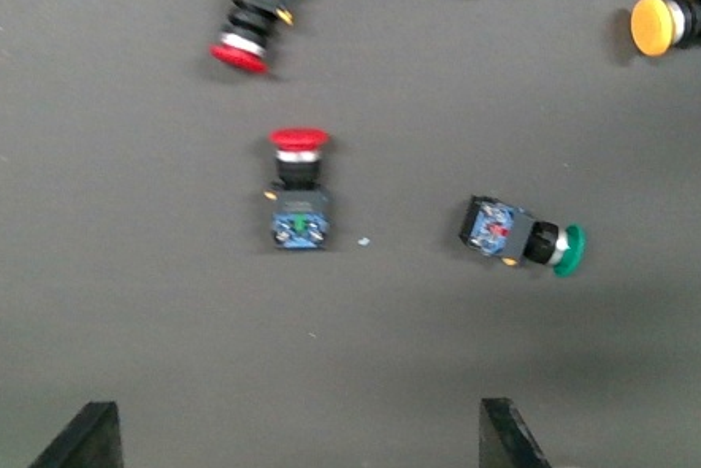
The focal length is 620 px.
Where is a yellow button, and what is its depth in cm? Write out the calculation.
Position in the image: (651, 15)
Edges: (632, 25), (673, 25)
Apparent size = 673 - 632 = 41 px
Real size ~ 2.7 cm
Distance from the camera = focal length * real size / apparent size = 620 * 2.7 / 41 = 40.8 cm
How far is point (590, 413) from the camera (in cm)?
47.7
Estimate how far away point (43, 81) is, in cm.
40.7
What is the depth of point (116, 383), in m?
0.45
